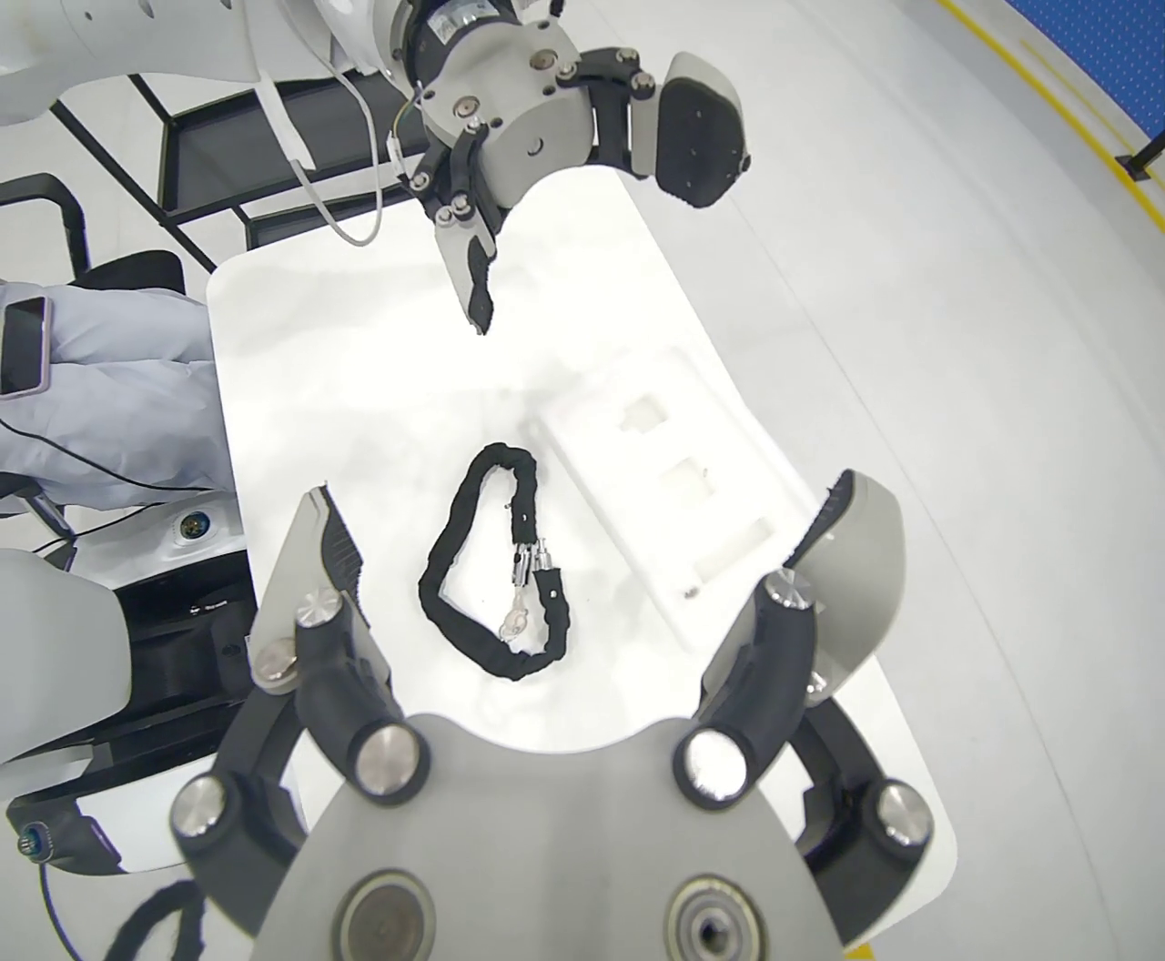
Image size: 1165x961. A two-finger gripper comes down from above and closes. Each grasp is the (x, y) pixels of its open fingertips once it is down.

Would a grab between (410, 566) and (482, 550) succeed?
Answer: Yes

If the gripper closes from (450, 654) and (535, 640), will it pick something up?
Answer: No

